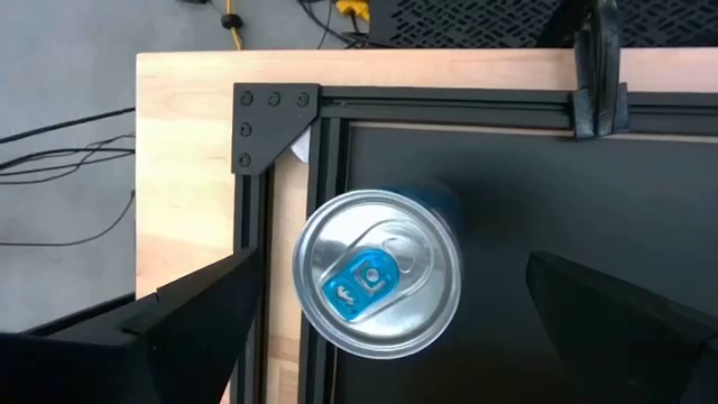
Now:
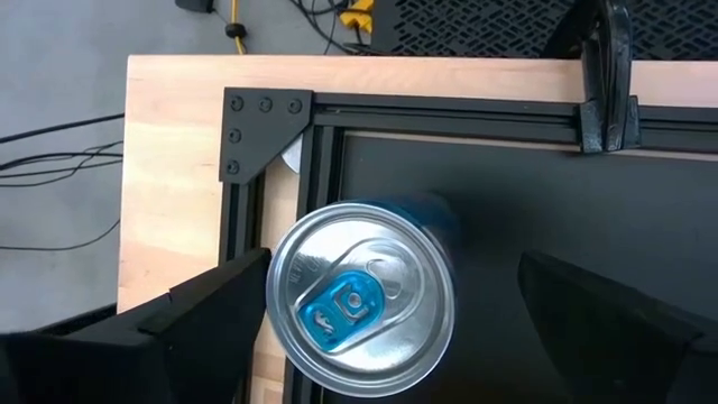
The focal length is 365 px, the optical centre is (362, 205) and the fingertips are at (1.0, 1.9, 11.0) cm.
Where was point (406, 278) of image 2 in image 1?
[418, 254]
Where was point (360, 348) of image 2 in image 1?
[377, 317]
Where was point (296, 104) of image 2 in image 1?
[304, 98]
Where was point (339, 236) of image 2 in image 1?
[358, 218]
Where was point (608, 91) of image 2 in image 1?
[599, 79]
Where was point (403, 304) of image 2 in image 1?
[415, 277]
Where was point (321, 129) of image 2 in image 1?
[328, 121]
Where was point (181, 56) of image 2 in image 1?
[188, 53]
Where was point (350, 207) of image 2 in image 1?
[367, 192]
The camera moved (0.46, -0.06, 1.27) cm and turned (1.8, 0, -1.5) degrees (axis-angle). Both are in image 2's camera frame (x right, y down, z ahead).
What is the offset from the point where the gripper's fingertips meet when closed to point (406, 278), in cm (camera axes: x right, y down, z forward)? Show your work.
Same point in image 1: (418, 254)
Lens distortion: small
Without the rotation = (418, 254) rotated by (-1.8, 0, 1.5) degrees = (417, 267)
Shift in x = 417 - 406 = 11 px
Pixels from centre = 417 - 362 = 55 px
Depth = (focal length * move right - pixels from centre * move ahead) / shift = (365 * 0.46 - 55 * 1.27) / 11 = (167.9 - 69.85) / 11 = 98.05 / 11 = 8.9 cm
Right of the camera = (x - centre x) * depth / focal length = (406 - 362) * 8.9 / 365 = 1.1 cm
Down from the camera = (y - centre y) * depth / focal length = (278 - 205) * 8.9 / 365 = 1.8 cm
Offset = (right, down, depth) - fingertips = (1.1, 1.8, 8.9) - (1.0, 1.9, 11.0) = (0.1, -0.1, -2.1) cm
Would closing now pinch that exact spot? yes
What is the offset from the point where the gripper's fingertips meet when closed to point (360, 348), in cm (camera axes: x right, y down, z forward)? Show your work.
Same point in image 1: (377, 317)
Lens distortion: small
Without the rotation = (377, 317) rotated by (-1.8, 0, 1.5) degrees = (374, 330)
Shift in y = 330 - 348 = -18 px
Pixels from centre = 330 - 205 = 125 px
Depth = (focal length * move down - pixels from centre * move ahead) / shift = (365 * (-0.06) - 125 * 1.27) / (-18) = (-21.9 - 158.75) / (-18) = -180.65 / (-18) = 10.0 cm
Right of the camera = (x - centre x) * depth / focal length = (360 - 362) * 10.0 / 365 = -0.1 cm
Down from the camera = (y - centre y) * depth / focal length = (348 - 205) * 10.0 / 365 = 3.9 cm
Offset = (right, down, depth) - fingertips = (-0.1, 3.9, 10.0) - (1.0, 1.9, 11.0) = (-1.1, 2.0, -1.0) cm
Would closing now pinch that exact spot? maybe
